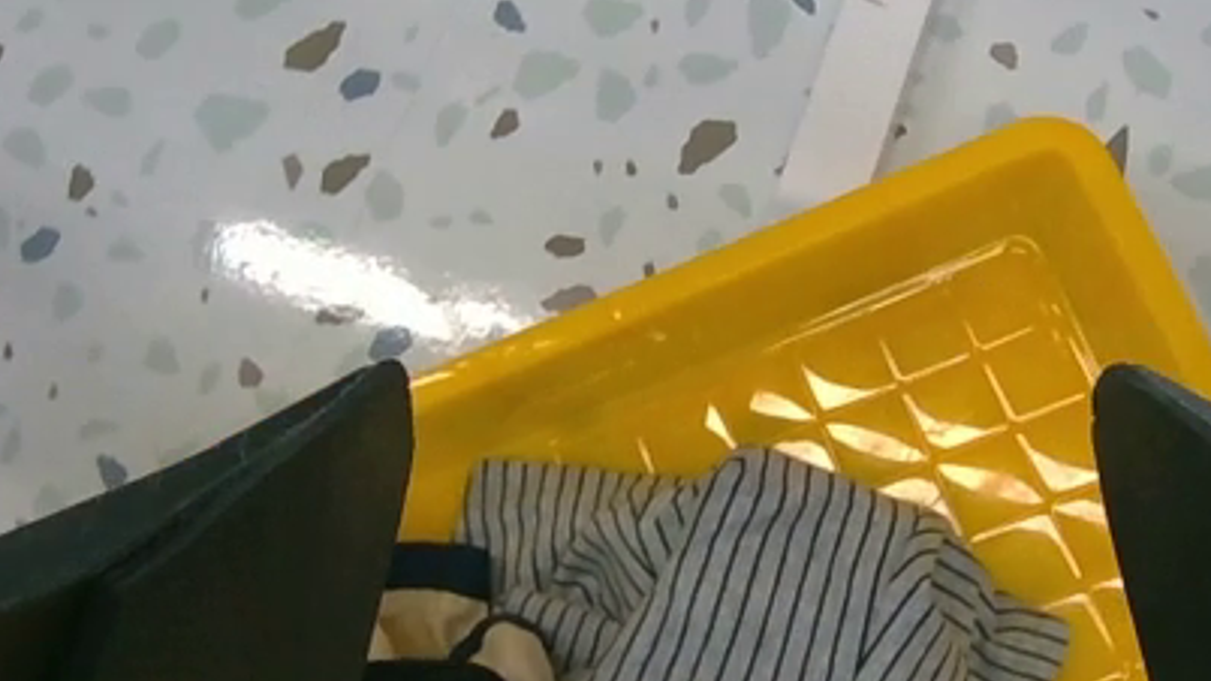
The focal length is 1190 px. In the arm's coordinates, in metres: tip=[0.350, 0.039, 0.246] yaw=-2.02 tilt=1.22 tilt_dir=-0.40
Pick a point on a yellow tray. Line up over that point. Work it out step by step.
Yellow tray: at (914, 335)
Going straight down, the gripper lands at: (837, 536)
Error right in the image ≈ 0.022 m
Error up in the image ≈ 0.068 m
Image right, in the arm's axes = (cos(yaw), sin(yaw)) = (cos(-2.02), sin(-2.02)) = (-0.434, -0.901)
Image up, in the arm's axes = (-sin(yaw), cos(yaw)) = (0.901, -0.434)
Move = error right · image right + error up · image up = 0.022 · (-0.434, -0.901) + 0.068 · (0.901, -0.434) = (0.052, -0.049) m
New position = tip + move = (0.350, 0.039) + (0.052, -0.049) = (0.402, -0.010) m
Distance to move = √(0.052² + (-0.049)²) = 0.071 m
Lined up already (within 0.02 m)? 0.071 ≥ 0.02, so no
